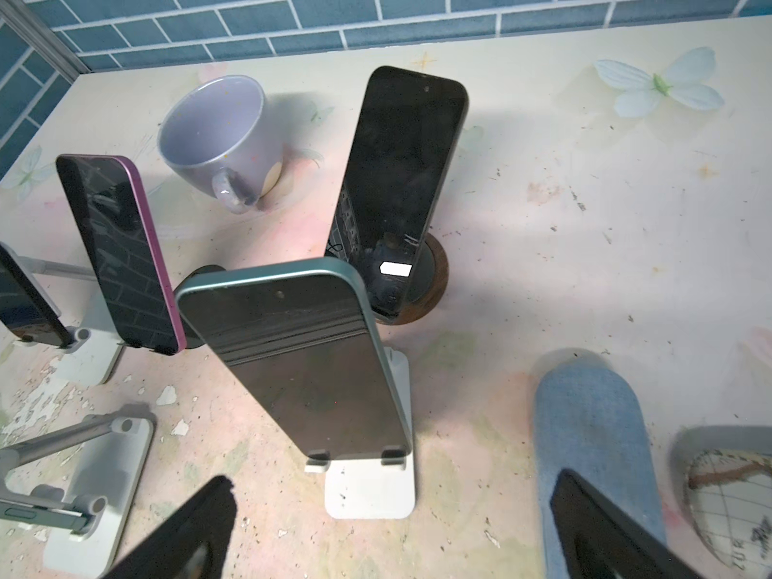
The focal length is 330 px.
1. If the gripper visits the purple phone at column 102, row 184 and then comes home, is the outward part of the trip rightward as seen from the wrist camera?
no
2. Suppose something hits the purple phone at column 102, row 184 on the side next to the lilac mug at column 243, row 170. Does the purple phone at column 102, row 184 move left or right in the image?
left
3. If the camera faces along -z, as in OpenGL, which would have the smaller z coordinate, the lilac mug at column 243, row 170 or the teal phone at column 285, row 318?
the lilac mug
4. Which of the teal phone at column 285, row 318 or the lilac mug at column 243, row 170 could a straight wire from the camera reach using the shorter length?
the teal phone
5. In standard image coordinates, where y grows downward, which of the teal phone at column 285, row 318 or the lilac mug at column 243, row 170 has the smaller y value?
the lilac mug
